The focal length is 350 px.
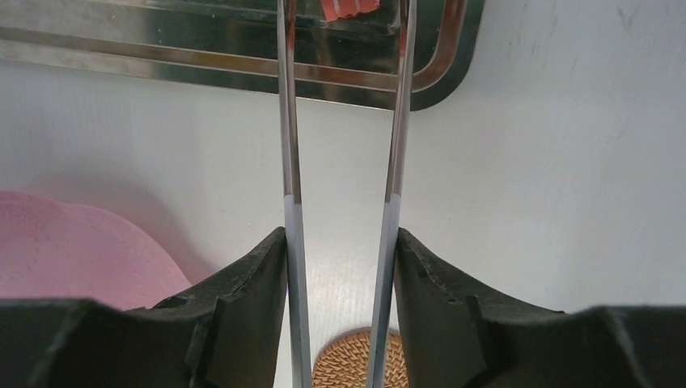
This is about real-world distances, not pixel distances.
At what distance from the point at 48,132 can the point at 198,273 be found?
5.56 inches

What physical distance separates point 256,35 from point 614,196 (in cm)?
23.8

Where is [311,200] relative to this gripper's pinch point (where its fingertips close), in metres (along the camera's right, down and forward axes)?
(-0.022, -0.013, 0.083)

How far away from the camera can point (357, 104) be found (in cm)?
20.7

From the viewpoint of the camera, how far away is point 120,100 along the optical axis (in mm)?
227

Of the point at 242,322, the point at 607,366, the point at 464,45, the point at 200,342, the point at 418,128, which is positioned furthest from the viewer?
the point at 418,128

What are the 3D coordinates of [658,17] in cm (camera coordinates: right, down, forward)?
(16.7, -9.4, 18.5)

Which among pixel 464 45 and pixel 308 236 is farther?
pixel 308 236

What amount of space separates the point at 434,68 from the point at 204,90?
0.467ft

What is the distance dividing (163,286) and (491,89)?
0.848 ft

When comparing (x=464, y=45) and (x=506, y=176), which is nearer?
(x=464, y=45)

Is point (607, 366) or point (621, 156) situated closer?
point (607, 366)

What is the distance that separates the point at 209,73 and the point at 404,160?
0.432ft

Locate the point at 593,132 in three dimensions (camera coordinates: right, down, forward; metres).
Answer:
(0.146, -0.036, 0.204)

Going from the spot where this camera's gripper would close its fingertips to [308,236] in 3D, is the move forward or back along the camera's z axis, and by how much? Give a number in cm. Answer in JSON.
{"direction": "forward", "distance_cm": 9.0}

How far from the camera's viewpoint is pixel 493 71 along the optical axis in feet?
0.656

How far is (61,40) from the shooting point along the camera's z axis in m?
0.217

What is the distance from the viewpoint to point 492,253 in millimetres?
230

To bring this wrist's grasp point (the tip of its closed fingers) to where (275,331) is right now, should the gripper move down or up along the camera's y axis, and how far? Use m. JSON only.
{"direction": "down", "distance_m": 0.027}

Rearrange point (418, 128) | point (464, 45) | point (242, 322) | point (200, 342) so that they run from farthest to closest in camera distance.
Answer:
point (418, 128), point (464, 45), point (242, 322), point (200, 342)

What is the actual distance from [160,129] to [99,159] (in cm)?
5.3

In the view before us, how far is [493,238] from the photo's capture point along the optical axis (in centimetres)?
22.7

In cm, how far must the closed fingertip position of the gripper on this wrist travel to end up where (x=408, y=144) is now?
9.1

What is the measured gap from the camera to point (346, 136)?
0.219 metres

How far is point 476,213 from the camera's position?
0.734 ft

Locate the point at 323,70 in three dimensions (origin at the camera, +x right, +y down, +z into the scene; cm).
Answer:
(-1.3, -7.3, 20.7)

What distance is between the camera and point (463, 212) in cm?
22.5
